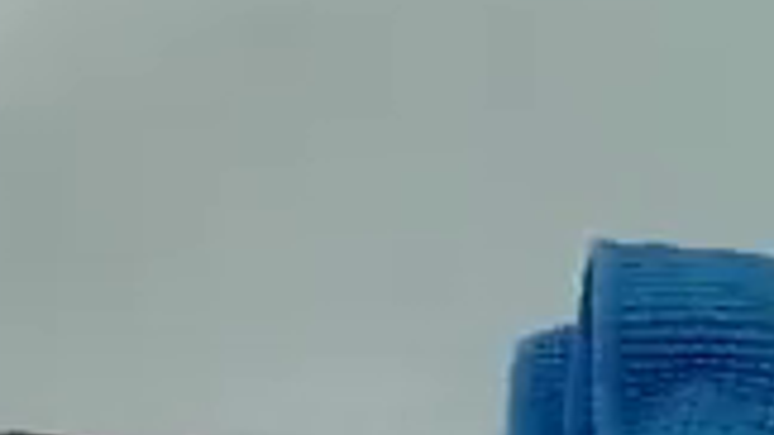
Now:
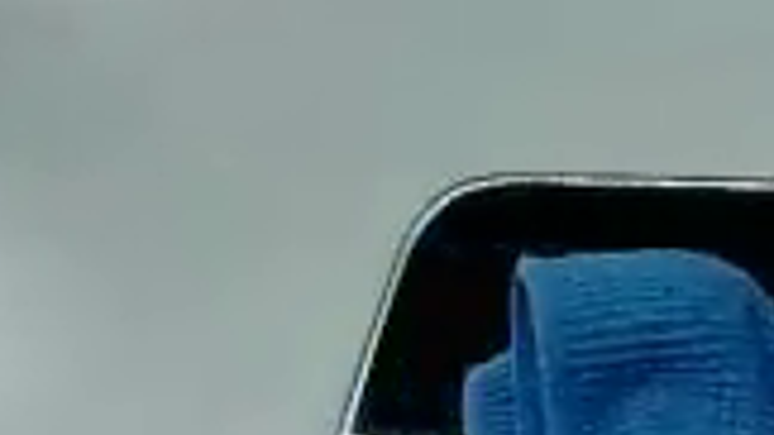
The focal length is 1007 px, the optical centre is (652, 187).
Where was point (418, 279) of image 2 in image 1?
out of view
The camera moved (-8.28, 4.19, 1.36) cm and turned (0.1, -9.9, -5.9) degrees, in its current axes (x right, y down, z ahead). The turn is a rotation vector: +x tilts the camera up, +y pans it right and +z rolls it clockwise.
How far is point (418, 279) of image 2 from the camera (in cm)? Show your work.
Match in image 1: out of view, so can't triangulate
Depth ≈ 18.7 cm
